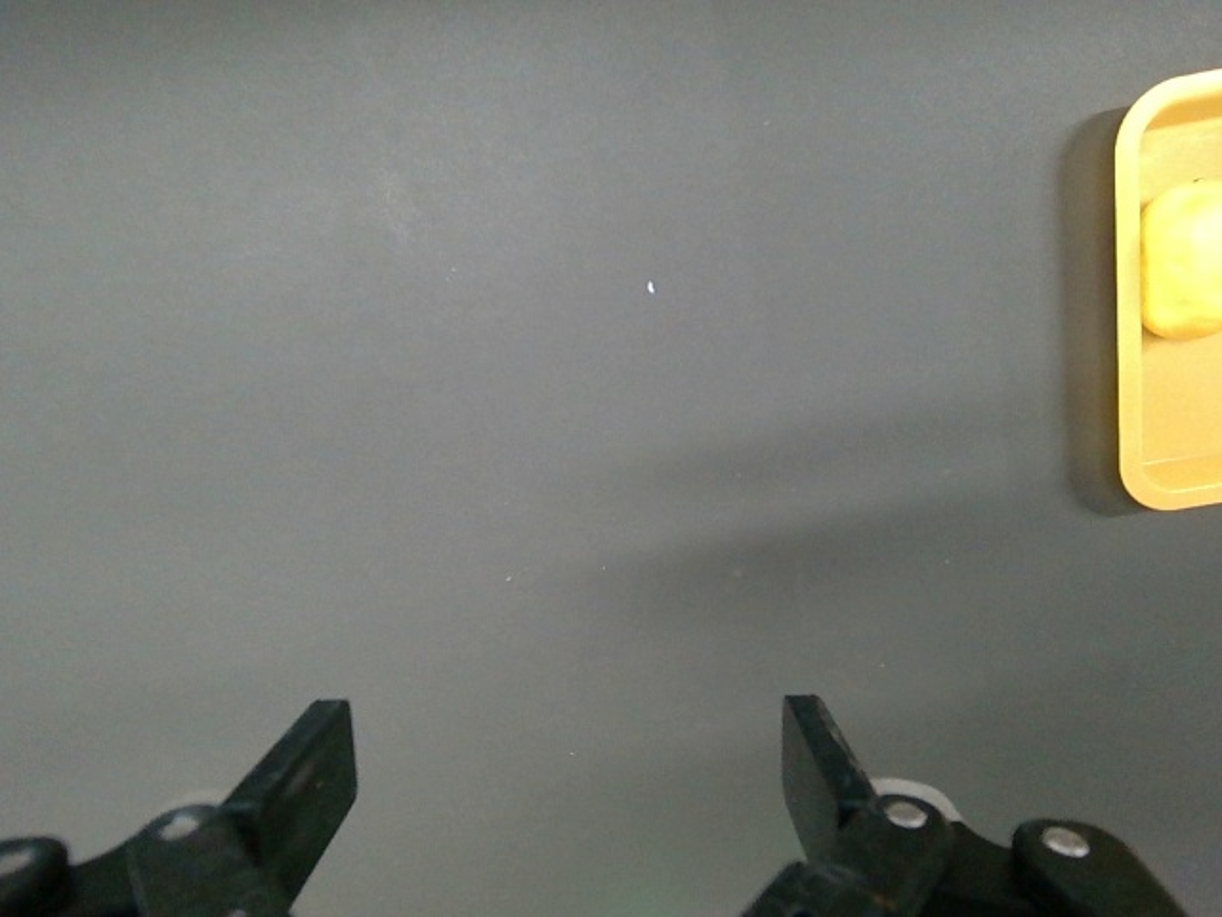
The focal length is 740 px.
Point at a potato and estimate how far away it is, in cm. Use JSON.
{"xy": [1184, 258], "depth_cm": 43.3}
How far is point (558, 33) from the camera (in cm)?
44.1
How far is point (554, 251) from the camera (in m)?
0.468
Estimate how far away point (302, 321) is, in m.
0.477
